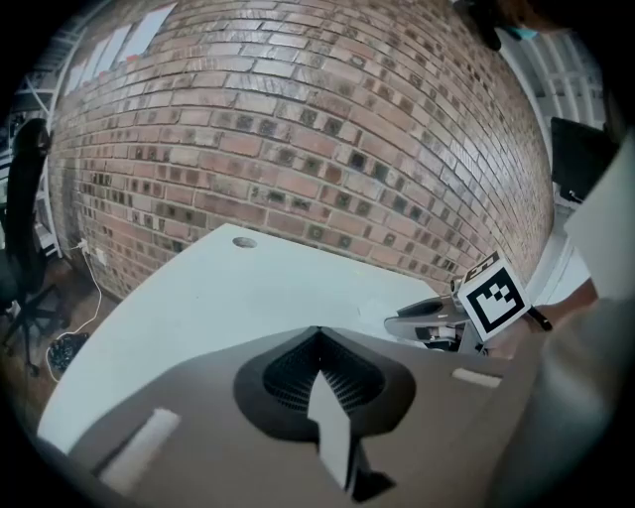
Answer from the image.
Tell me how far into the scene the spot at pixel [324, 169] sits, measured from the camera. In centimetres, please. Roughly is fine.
38 centimetres.
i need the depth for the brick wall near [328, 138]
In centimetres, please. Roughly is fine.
34 centimetres.
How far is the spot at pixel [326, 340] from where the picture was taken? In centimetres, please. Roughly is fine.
9 centimetres.
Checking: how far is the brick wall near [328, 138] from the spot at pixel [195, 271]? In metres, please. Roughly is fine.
0.43 metres.
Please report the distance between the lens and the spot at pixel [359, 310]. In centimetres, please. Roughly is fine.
27 centimetres.
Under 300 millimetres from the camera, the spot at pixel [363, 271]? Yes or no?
No.
